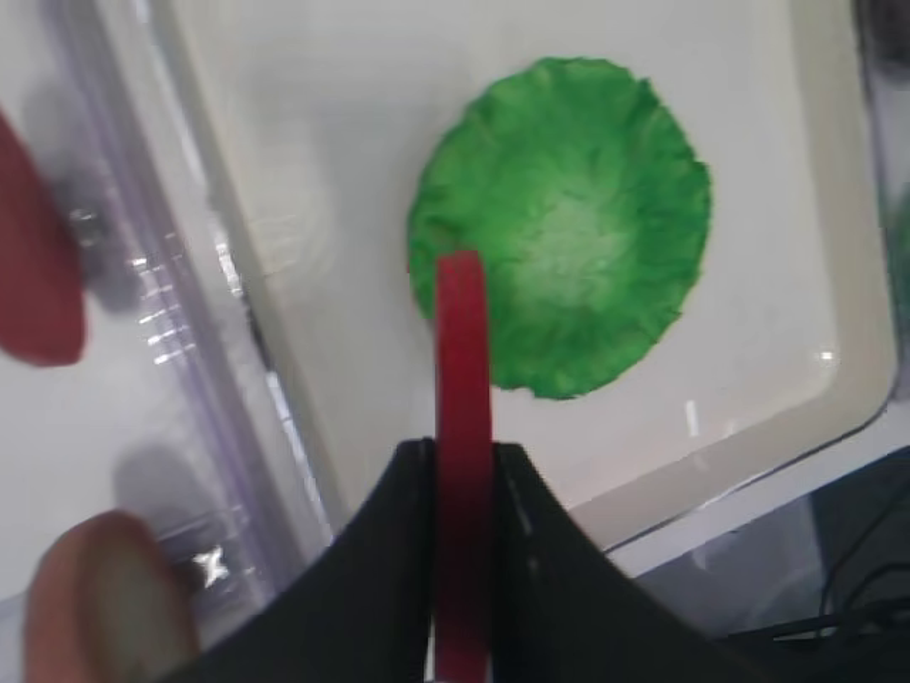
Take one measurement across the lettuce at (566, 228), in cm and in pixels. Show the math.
Actual size ~ 11.5 cm
Edges: (458, 122), (668, 328)
Apparent size = sqrt((668 - 458)**2 + (328 - 122)**2) = 294 px
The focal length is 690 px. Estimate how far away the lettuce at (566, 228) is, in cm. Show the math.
Depth = focal length * actual size / apparent size = 690 * 11.5 / 294 = 27.0 cm
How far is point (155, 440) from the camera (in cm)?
25.2
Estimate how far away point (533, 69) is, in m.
0.244
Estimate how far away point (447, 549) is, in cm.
9.7
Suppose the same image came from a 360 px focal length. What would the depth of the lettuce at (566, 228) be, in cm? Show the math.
Depth = focal length * actual size / apparent size = 360 * 11.5 / 294 = 14.1 cm
